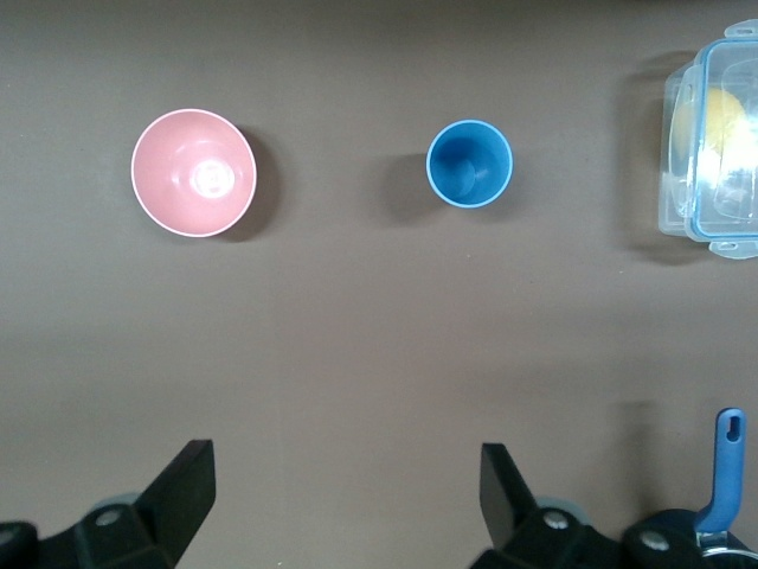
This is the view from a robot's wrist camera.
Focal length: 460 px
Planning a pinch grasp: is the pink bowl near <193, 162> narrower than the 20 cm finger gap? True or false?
true

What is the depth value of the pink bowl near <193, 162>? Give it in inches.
20.7

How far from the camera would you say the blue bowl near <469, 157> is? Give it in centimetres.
52.4

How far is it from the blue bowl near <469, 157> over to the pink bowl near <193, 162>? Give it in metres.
0.318

